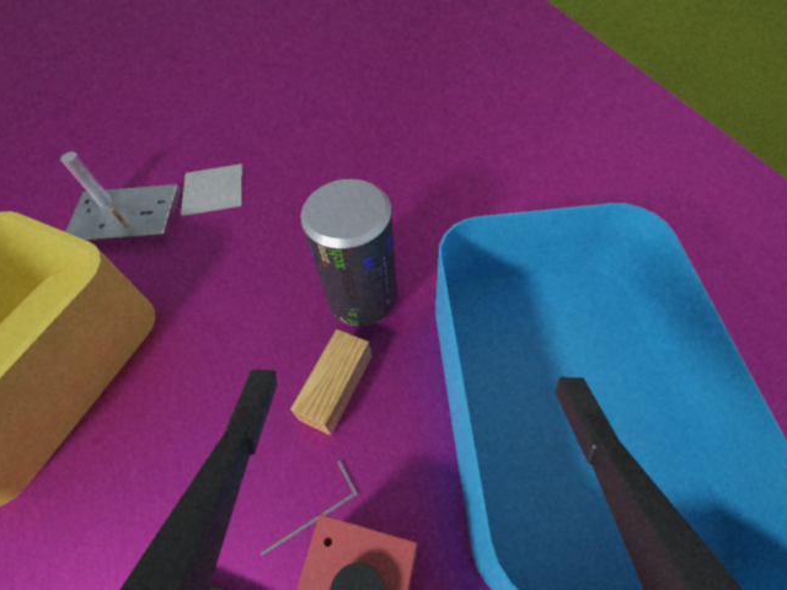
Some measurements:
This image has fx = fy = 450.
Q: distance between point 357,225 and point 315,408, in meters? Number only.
0.142
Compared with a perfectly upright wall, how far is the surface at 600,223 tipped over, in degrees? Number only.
0
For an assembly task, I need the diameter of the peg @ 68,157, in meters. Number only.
0.015
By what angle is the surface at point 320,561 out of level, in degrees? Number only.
0
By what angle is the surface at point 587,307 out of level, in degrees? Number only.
0
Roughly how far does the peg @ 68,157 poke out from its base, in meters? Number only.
0.064
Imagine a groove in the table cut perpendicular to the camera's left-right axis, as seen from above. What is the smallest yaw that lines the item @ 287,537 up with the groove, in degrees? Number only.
63
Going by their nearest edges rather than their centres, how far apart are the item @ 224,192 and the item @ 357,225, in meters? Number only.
0.154
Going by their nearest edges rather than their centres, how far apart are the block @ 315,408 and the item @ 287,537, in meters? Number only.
0.022
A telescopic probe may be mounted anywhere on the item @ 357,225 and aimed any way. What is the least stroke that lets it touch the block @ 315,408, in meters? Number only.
0.019
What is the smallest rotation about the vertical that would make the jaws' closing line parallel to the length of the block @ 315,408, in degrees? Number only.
66
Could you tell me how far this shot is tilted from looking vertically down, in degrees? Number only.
32
